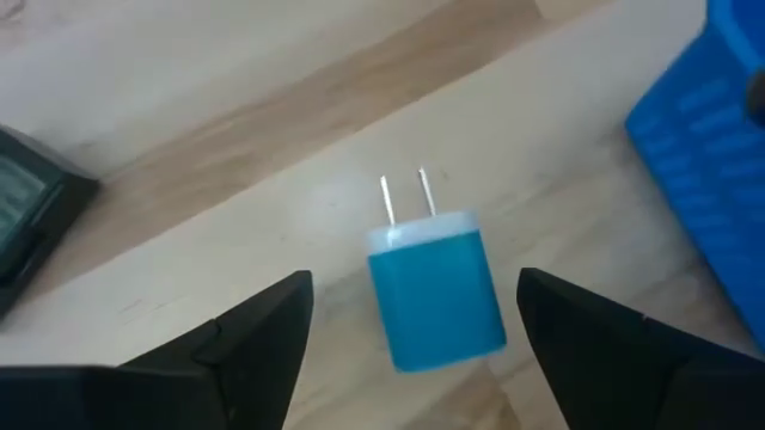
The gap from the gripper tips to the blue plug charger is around 7 mm.
